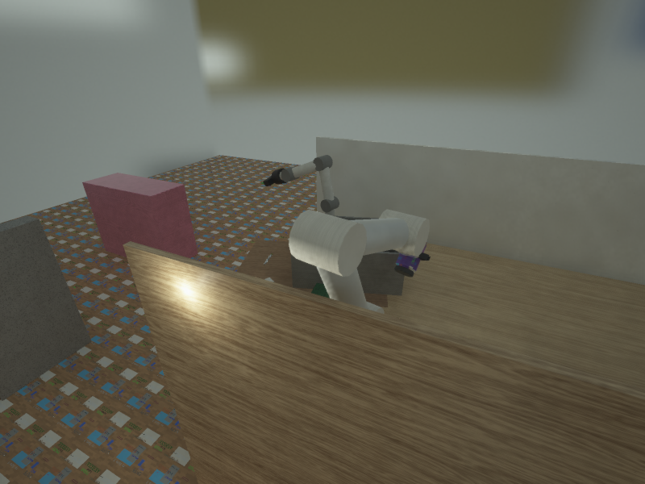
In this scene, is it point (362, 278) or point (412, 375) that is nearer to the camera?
point (412, 375)

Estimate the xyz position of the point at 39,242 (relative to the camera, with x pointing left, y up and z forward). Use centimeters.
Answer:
(156.0, -0.2, 183.5)

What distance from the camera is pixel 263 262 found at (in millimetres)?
1402

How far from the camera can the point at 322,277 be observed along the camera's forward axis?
64.0 cm

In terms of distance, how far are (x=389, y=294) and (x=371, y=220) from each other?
1.897 feet

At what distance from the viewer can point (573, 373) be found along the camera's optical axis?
0.46m

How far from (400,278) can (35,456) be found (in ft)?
6.20

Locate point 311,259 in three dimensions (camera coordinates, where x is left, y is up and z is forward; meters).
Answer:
(0.019, -0.030, 0.575)

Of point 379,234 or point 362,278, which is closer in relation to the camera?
point 379,234

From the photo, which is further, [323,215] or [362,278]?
[362,278]

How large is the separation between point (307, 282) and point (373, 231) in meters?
0.61

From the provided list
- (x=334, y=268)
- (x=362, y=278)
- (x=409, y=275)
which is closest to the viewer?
(x=334, y=268)

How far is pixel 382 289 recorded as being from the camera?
119.5 cm

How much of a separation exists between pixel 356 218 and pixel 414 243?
0.63 m

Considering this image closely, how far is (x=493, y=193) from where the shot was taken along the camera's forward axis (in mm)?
1356

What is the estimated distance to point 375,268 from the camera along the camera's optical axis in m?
1.16

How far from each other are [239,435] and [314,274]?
545mm

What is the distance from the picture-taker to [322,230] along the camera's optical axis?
55.4cm

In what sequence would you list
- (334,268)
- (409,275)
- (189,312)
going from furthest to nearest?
(409,275) > (189,312) > (334,268)

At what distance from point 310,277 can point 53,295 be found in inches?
67.56

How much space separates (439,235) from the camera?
1.53 m

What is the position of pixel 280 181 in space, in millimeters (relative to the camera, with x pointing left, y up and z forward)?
(197, 279, 1546)

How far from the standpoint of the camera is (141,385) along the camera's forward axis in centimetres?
191.2
